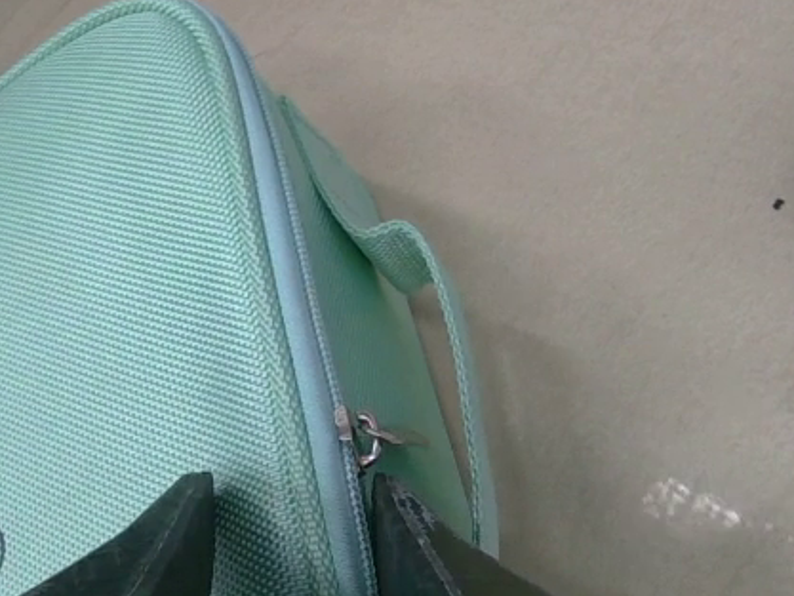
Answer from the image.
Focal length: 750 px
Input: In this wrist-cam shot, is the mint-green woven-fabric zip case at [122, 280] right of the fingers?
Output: No.
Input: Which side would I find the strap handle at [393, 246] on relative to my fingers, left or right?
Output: Right.
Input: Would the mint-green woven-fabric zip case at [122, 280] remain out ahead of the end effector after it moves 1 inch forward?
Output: Yes.
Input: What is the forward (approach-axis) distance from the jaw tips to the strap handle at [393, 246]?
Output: 6.0 centimetres.
